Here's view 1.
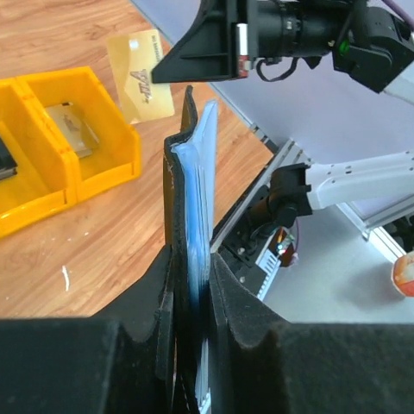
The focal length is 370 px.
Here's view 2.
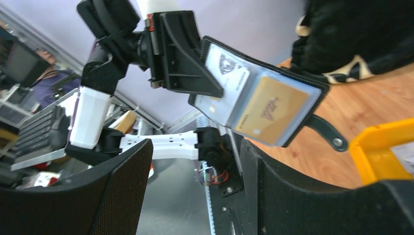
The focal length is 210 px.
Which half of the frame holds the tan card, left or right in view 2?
right
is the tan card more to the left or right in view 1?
left
